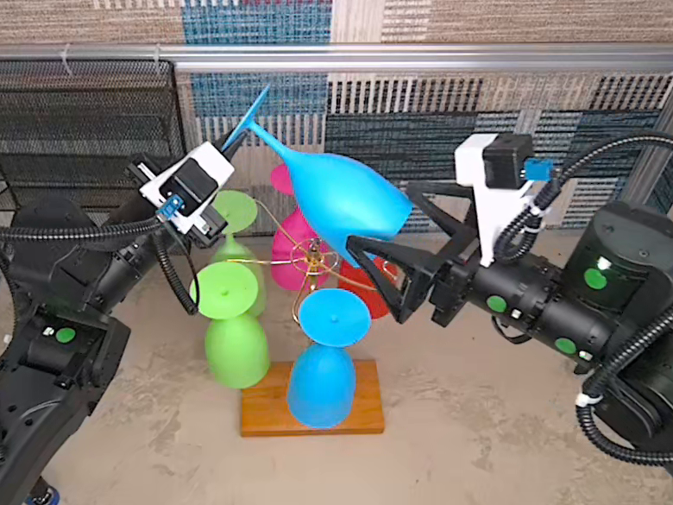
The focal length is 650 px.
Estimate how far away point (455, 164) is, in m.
0.471
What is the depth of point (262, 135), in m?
0.586
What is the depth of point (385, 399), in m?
1.013
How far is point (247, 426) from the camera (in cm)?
96.8
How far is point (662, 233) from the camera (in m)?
0.420
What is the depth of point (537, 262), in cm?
49.7
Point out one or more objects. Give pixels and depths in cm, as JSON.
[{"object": "wooden rack base", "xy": [261, 416], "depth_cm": 96.9}]
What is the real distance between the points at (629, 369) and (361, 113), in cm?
71.5
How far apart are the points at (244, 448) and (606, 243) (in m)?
0.659
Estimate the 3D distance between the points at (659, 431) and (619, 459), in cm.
3.3
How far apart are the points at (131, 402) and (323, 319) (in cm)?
45.2
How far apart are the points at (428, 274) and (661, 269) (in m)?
0.146
